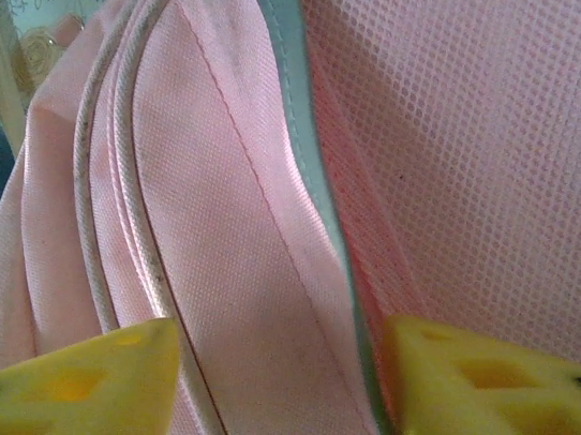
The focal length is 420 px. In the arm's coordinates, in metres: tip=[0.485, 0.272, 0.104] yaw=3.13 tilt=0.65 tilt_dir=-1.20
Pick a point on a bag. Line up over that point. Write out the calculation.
Bag: pixel (247, 173)
Spot straight below the gripper: (280, 336)
Gap right in the picture ≈ -0.005 m
Gap up in the picture ≈ 0.036 m
Picture right, in the arm's axes = (cos(yaw), sin(yaw)) = (cos(3.13), sin(3.13)) = (-1.000, 0.012)
Picture up, in the arm's axes = (-sin(yaw), cos(yaw)) = (-0.012, -1.000)
Move = gap right × picture right + gap up × picture up = -0.005 × (-1.000, 0.012) + 0.036 × (-0.012, -1.000) = (0.005, -0.036) m
Goal = tip + move = (0.485, 0.272) + (0.005, -0.036) = (0.490, 0.236) m
Distance to move = √(0.005² + (-0.036)²) = 0.036 m
Lined up before the move (within 0.02 m)? 0.036 ≥ 0.02, so no
